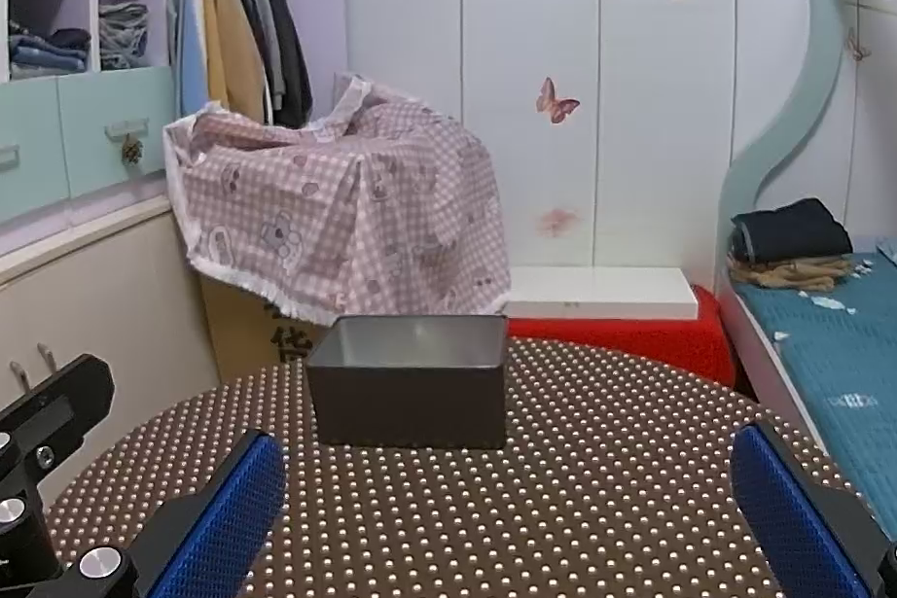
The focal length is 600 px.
Depth-wise, the pink checked cloth or the dark grey box: which comes first?
The dark grey box.

the dark grey box how wide
About 14.2 centimeters.

